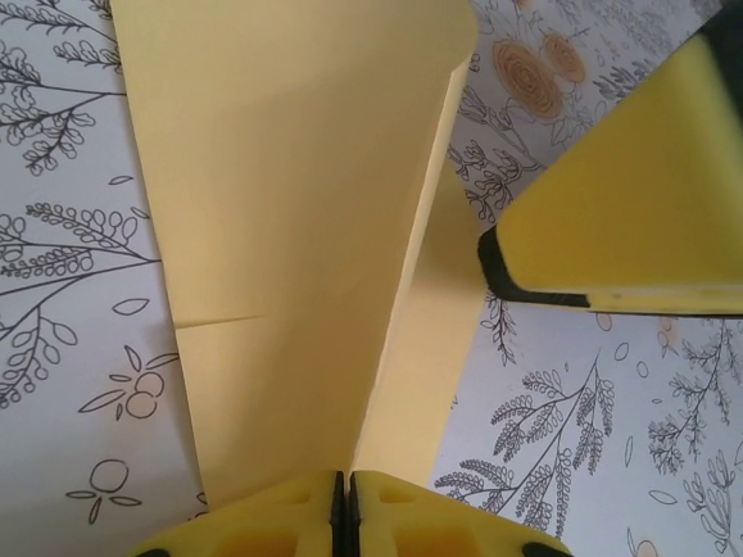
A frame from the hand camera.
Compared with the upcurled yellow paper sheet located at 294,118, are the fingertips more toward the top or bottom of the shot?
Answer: The fingertips are closer to the bottom edge than the upcurled yellow paper sheet located at 294,118.
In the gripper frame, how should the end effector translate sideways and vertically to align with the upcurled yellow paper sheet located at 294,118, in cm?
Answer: It's 1.3 cm left and 6.0 cm up in the gripper's frame.
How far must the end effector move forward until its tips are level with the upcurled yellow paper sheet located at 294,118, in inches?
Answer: Close to 2.6 in.
